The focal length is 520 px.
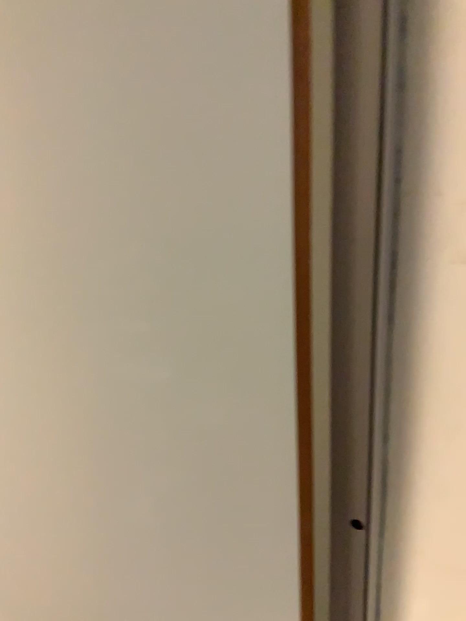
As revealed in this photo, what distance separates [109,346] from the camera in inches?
18.5

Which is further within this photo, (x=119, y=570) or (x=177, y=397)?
(x=119, y=570)

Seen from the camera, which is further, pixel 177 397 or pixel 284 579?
pixel 284 579

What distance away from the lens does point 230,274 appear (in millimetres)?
453

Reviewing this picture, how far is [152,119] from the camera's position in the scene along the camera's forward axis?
1.35ft

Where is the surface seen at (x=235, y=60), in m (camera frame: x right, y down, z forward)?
(0.00, -0.19, 0.40)

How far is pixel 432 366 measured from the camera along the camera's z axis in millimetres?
519

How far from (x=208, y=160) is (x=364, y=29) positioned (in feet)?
0.61

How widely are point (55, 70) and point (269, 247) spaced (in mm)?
219

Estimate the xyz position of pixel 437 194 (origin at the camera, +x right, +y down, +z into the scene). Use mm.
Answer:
(187, -100, 471)

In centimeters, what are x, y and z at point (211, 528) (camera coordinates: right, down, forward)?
(-2, 23, 54)

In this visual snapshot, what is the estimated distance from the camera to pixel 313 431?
2.97ft

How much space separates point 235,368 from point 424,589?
1.20 feet

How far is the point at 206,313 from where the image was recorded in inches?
18.2

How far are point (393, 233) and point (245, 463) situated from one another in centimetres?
27

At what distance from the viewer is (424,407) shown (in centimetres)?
54

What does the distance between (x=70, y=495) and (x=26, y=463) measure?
0.05 meters

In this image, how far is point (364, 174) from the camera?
1.69 ft

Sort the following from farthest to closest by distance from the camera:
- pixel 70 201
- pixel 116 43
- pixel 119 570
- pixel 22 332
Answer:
pixel 119 570, pixel 22 332, pixel 70 201, pixel 116 43

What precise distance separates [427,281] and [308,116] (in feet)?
0.65

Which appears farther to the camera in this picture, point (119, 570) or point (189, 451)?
point (119, 570)

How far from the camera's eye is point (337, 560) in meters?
0.66

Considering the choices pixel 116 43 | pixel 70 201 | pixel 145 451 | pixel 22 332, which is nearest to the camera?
pixel 116 43
